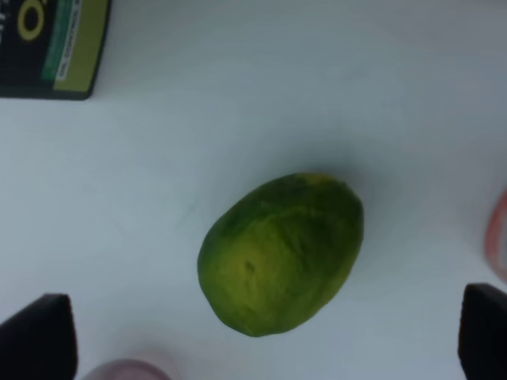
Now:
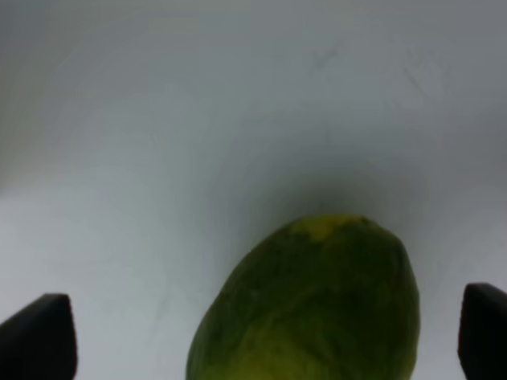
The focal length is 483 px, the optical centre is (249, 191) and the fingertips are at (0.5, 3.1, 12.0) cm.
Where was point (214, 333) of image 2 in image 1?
[229, 221]
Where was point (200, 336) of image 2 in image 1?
[219, 223]
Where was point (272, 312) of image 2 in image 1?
[271, 215]
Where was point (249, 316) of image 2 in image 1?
[256, 214]
